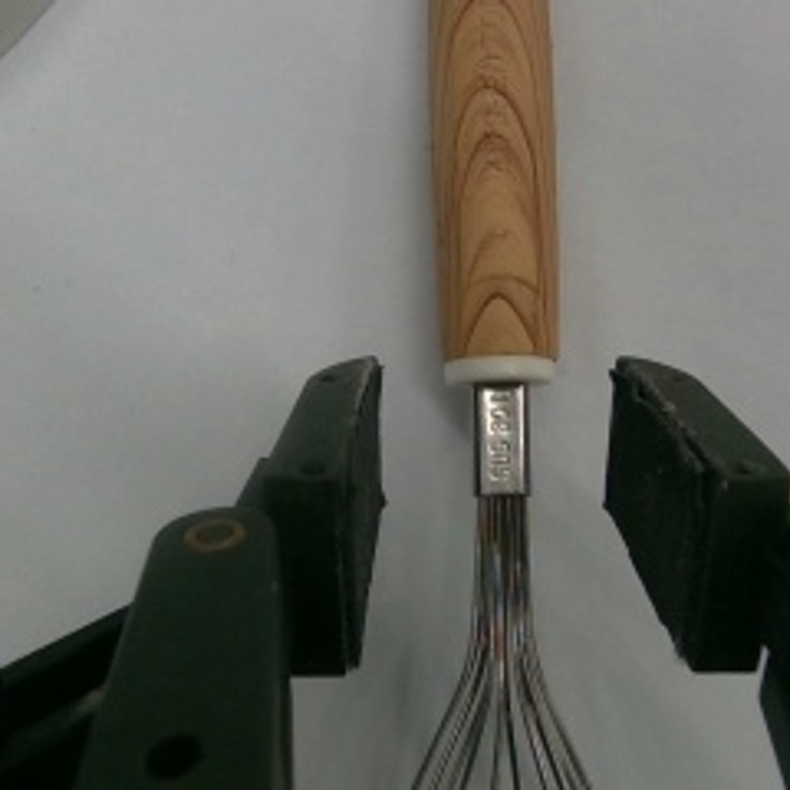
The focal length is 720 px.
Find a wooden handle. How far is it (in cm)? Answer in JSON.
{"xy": [488, 34], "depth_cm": 12.5}
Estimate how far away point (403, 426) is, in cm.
14.0
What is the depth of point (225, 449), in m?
0.136
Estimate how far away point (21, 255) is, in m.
0.134
